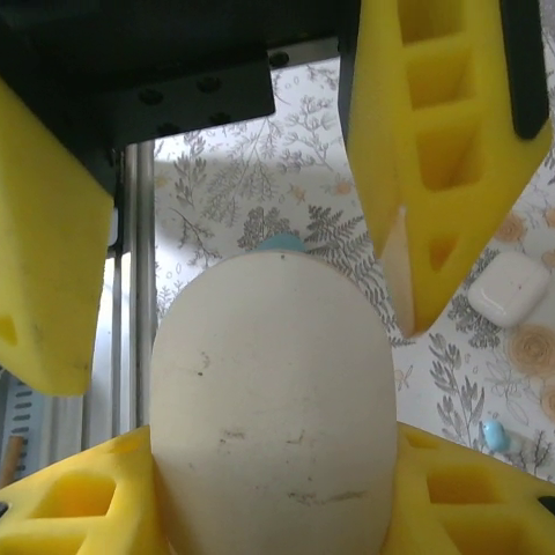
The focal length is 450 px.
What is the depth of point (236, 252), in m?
0.432
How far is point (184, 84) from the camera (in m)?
0.116
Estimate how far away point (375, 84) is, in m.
0.079
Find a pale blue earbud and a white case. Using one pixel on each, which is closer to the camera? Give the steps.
Pale blue earbud: at (494, 436), depth ~ 31.5 cm
White case: at (273, 370), depth ~ 6.9 cm
Depths: 6.9 < 31.5
Closer to the camera: white case
